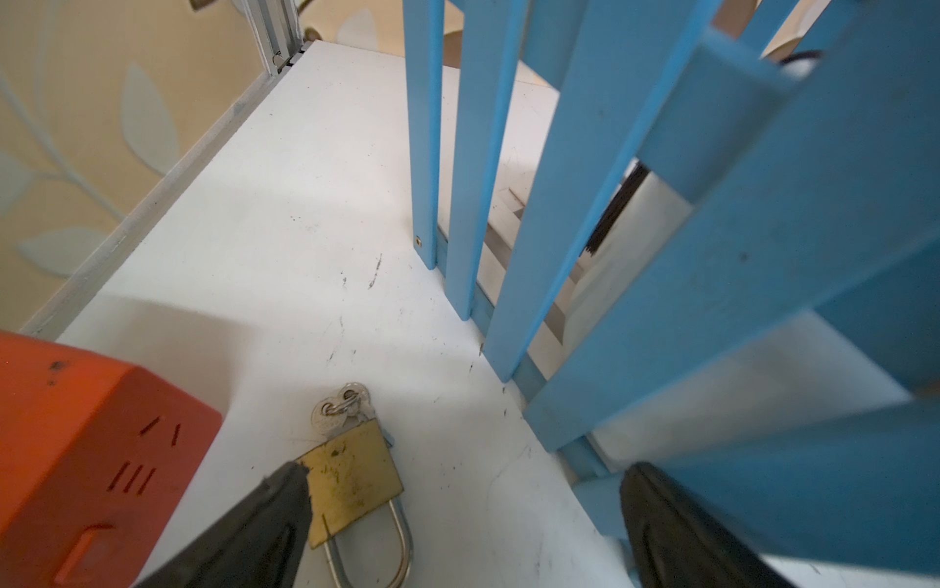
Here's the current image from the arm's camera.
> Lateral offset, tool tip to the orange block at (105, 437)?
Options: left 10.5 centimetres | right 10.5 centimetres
left 10.5 centimetres
